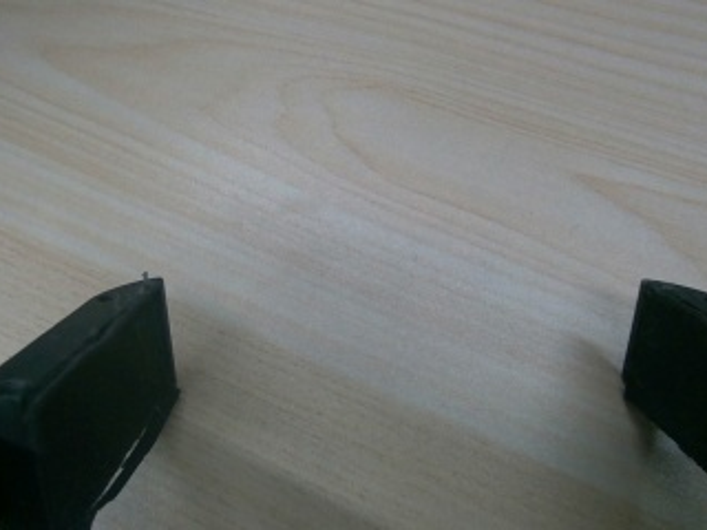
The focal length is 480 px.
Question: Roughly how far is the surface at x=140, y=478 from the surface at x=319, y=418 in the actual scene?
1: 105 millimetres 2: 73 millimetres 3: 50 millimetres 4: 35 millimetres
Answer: 4

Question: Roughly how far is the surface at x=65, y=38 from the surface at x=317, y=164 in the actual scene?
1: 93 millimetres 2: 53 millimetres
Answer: 1

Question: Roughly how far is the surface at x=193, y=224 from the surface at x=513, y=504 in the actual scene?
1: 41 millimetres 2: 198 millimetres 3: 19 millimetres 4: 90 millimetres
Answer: 4

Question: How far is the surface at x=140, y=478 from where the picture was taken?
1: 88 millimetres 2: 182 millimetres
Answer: 1

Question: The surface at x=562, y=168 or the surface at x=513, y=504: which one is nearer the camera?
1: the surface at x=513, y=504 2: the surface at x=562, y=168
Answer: 1

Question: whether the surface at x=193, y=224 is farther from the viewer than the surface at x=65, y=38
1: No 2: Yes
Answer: 1

